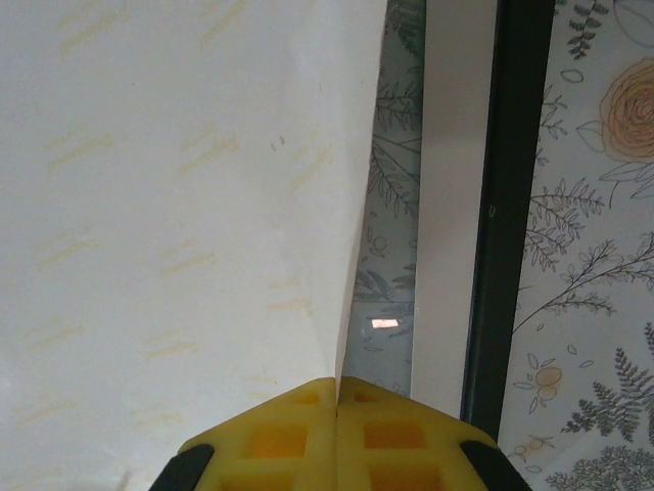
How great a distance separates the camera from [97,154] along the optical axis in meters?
0.16

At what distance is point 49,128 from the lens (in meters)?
0.16

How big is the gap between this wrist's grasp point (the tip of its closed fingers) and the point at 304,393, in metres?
0.01

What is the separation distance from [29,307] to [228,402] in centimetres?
10.2

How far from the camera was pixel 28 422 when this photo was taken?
0.20 m

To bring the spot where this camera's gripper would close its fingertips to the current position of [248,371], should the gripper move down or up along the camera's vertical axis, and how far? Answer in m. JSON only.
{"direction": "down", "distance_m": 0.023}

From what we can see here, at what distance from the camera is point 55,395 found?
0.20 m

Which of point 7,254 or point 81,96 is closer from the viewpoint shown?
point 81,96

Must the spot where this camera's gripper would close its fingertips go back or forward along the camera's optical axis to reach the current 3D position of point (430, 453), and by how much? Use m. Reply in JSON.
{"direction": "back", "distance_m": 0.033}

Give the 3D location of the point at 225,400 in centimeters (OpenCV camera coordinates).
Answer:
(-5.0, 7.4, 19.1)

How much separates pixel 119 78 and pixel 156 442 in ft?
0.56

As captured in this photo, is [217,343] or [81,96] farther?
[217,343]

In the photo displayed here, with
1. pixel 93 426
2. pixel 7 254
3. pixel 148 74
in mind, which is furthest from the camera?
pixel 93 426

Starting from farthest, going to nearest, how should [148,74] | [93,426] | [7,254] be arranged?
[93,426], [7,254], [148,74]

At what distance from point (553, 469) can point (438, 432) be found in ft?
0.68

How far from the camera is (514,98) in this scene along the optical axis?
0.15 m

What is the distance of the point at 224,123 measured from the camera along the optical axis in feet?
0.51

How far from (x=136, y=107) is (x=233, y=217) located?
56 millimetres

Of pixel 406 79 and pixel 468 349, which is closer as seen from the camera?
pixel 406 79

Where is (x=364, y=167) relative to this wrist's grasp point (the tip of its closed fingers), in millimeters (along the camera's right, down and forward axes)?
(12, -66, 64)

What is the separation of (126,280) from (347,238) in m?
0.10

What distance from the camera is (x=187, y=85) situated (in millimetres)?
150

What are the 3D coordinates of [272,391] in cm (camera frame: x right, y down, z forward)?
(-2.7, 6.8, 18.6)

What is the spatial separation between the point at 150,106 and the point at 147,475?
0.610 feet

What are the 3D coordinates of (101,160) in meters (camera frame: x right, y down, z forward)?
(-0.092, -0.034, 0.160)

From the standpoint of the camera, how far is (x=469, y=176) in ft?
0.55

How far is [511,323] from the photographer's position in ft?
0.58
